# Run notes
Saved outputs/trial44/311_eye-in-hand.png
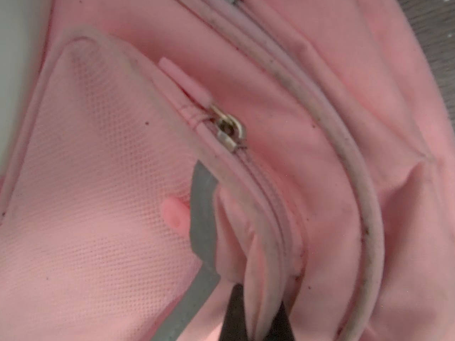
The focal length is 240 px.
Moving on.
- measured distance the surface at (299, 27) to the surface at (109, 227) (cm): 10.6
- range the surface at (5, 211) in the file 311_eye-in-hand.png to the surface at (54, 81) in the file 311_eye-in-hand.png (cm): 7.1
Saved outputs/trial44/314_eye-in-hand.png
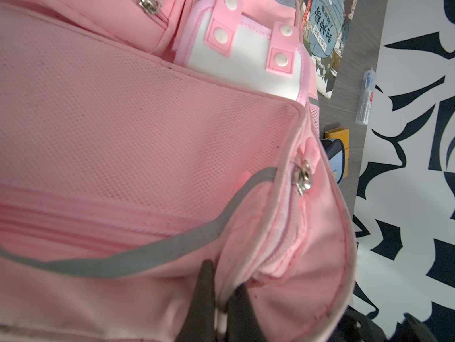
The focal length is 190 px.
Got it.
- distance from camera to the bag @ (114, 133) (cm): 10.2
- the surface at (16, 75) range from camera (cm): 8.8
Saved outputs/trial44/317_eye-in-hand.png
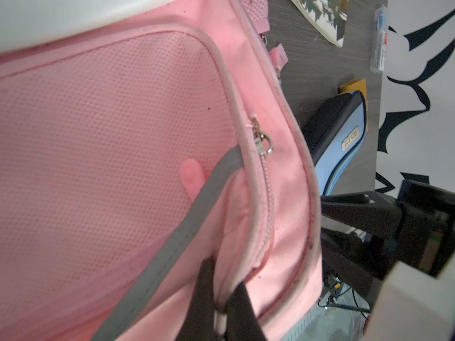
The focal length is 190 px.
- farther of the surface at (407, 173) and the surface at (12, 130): surface at (407, 173)
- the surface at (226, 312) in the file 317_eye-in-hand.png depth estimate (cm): 7.3
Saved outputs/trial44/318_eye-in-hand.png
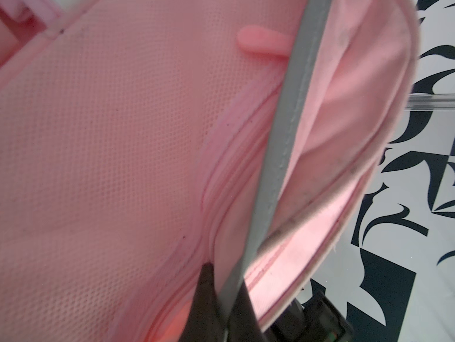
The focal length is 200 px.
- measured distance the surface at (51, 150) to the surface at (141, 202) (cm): 3.7
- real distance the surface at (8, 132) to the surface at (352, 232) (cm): 83.1
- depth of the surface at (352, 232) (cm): 69.7
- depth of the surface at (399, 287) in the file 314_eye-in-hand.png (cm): 59.8
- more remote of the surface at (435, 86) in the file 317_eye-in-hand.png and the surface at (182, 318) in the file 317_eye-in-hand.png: surface at (435, 86) in the file 317_eye-in-hand.png
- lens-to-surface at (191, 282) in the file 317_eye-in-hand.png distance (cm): 9.5
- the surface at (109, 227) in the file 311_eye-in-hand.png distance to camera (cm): 10.9
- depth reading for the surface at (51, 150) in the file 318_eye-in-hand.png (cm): 7.0
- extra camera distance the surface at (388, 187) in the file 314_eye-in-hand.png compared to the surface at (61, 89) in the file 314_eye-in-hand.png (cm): 50.3
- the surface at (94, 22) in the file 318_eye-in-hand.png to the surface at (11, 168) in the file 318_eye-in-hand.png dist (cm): 6.0
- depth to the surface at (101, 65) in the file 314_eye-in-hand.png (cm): 10.9
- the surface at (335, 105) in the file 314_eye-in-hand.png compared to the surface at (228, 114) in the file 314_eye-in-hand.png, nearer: surface at (228, 114) in the file 314_eye-in-hand.png
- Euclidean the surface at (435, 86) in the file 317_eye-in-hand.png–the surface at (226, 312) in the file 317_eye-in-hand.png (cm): 71.5
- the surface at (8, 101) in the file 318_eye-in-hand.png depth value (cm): 6.5
